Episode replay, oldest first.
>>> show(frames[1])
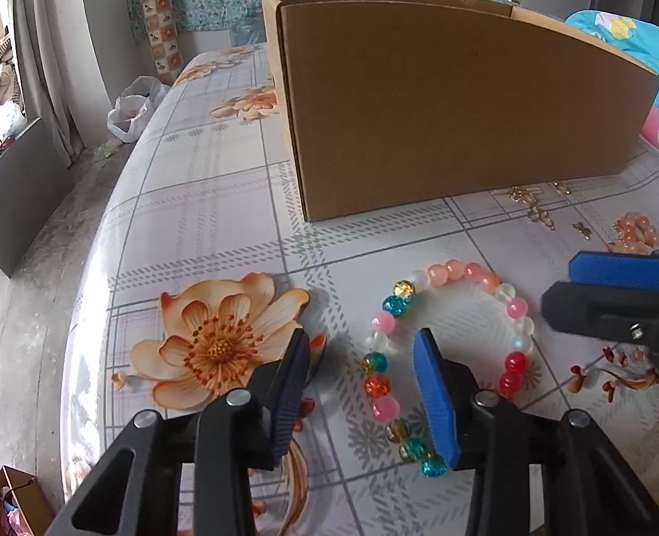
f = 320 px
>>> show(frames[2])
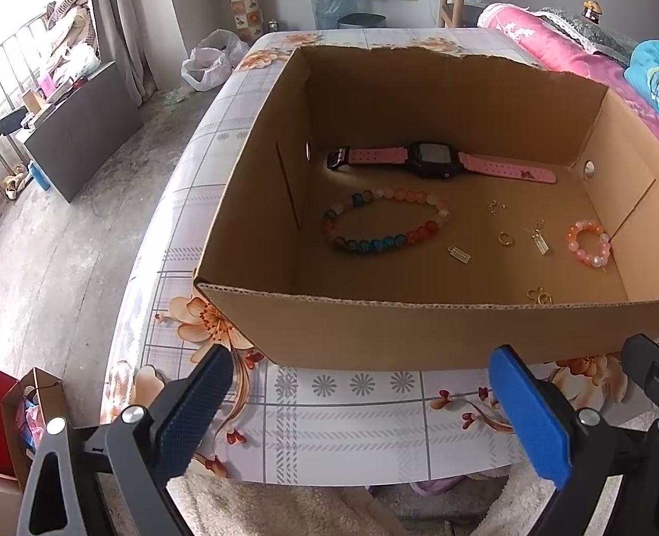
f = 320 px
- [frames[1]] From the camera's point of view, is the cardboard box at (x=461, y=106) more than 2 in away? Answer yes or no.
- yes
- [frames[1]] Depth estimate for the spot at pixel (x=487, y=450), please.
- I'd say 2.2 in.
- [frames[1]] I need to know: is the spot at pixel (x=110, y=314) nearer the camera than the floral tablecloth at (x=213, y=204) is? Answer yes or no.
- yes
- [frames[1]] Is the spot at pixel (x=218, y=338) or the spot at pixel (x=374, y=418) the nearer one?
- The spot at pixel (x=374, y=418) is closer to the camera.
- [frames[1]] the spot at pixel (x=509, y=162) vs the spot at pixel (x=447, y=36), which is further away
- Farther: the spot at pixel (x=509, y=162)
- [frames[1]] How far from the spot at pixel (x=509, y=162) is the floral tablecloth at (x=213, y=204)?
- Estimated: 7.2 in.
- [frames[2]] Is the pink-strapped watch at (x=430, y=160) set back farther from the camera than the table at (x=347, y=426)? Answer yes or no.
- yes
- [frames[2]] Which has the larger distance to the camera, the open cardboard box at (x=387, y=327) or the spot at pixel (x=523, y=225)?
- The spot at pixel (x=523, y=225) is further away.
